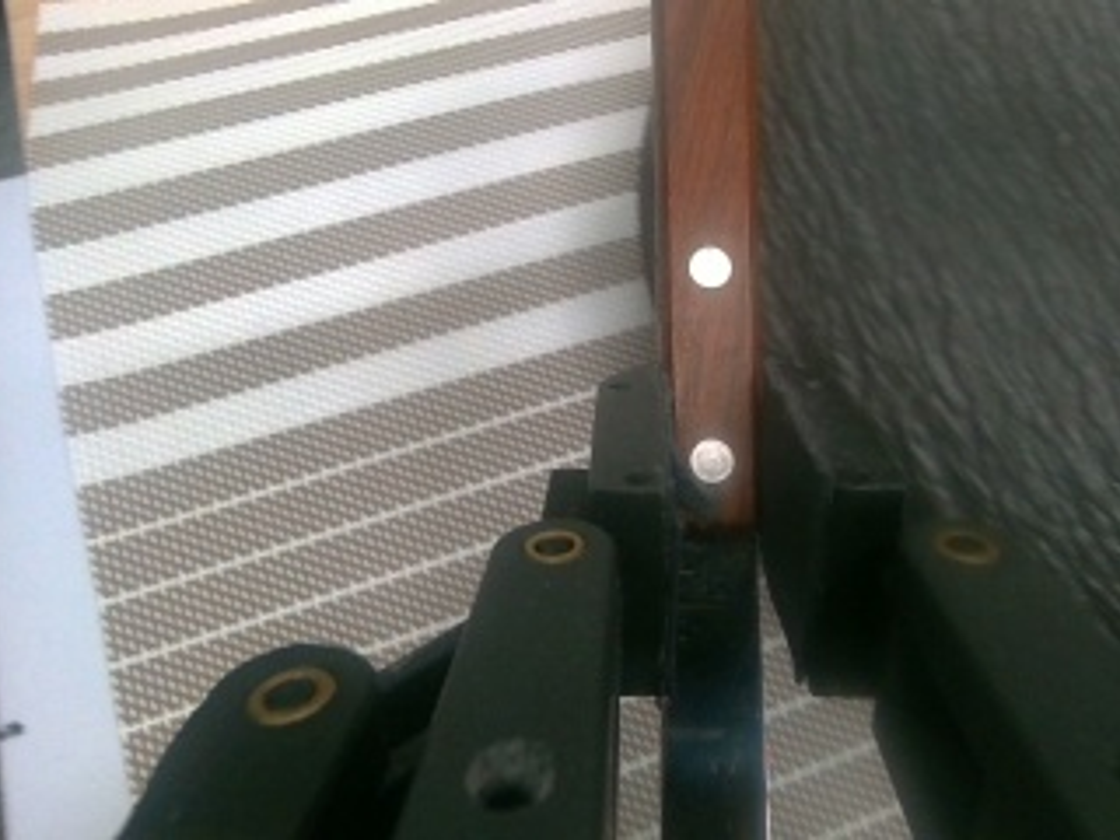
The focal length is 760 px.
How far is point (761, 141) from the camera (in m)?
0.175
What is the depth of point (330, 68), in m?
0.190
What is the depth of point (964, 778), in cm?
6.2
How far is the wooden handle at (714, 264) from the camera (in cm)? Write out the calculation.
Actual size ~ 1.2 cm
Edge pixels: (656, 264), (754, 264)
Size in the image = 754 - 656 = 98 px
Distance from the camera = focal length * actual size / size in the image = 760 * 1.2 / 98 = 9.3 cm
